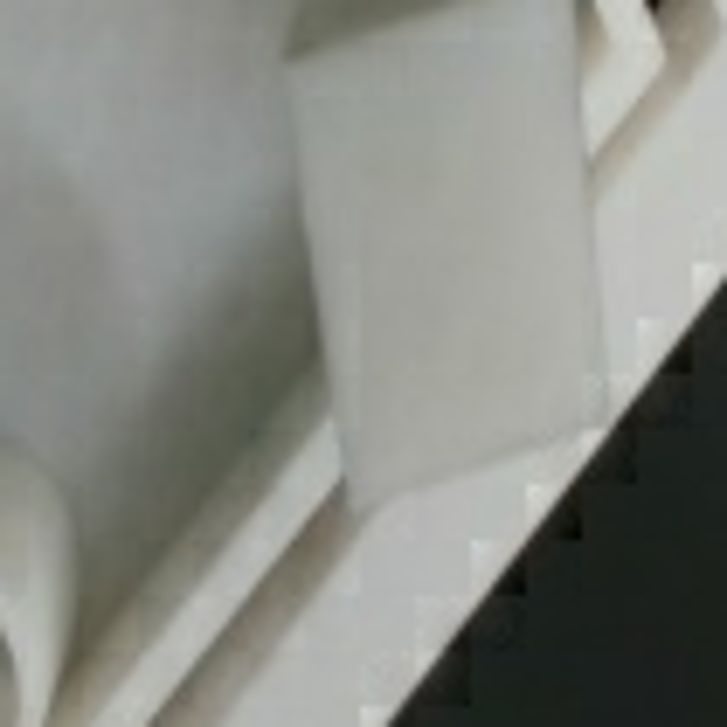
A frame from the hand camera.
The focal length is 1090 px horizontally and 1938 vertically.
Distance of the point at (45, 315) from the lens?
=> 0.220 m
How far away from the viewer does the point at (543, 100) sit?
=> 0.110 m
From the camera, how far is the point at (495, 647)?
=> 0.235 m
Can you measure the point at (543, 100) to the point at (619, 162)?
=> 0.074 m
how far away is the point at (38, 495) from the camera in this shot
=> 0.222 m
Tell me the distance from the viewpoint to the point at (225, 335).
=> 0.219 m
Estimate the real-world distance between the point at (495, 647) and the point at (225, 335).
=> 0.069 m
